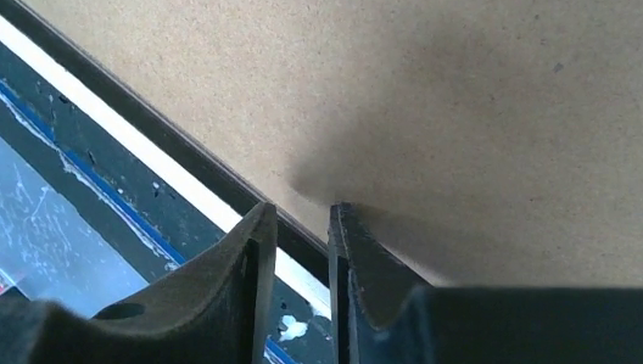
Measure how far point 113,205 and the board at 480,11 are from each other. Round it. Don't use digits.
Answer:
twenty-four centimetres
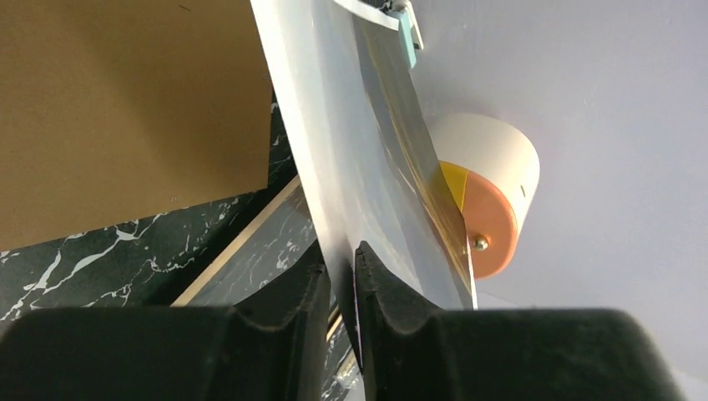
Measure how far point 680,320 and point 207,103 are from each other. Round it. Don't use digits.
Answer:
ninety-three centimetres
